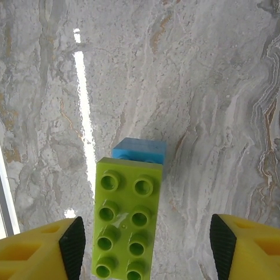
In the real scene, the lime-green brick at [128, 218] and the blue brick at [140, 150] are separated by 51 millimeters, point to point.
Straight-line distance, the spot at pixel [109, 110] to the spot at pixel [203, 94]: 85 millimeters.
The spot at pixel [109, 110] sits 211 millimeters from the camera.
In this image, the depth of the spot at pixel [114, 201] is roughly 110 millimeters.
